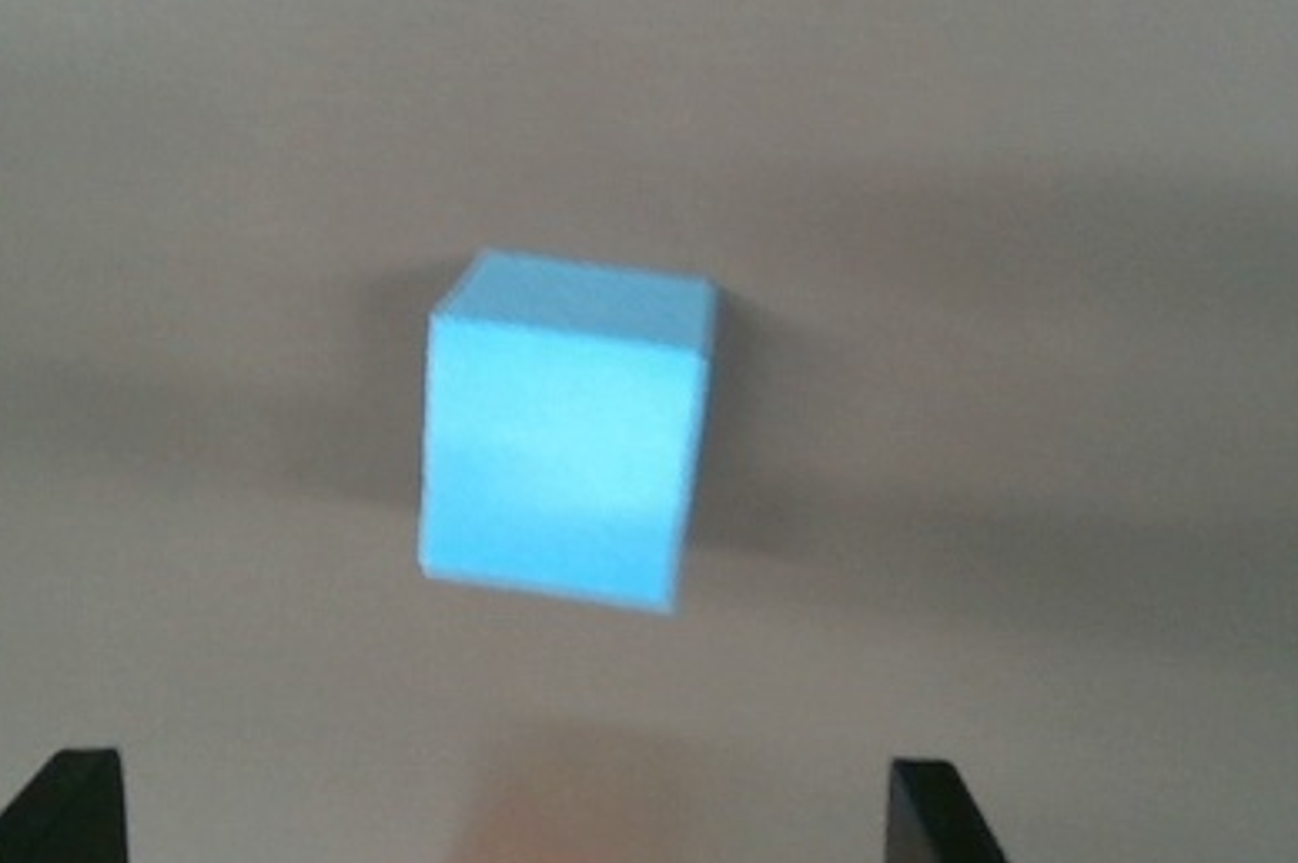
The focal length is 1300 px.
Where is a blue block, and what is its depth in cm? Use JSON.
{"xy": [570, 362], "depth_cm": 28.2}
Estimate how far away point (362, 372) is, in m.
0.350
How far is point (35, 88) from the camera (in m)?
0.336
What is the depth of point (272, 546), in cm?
36.9
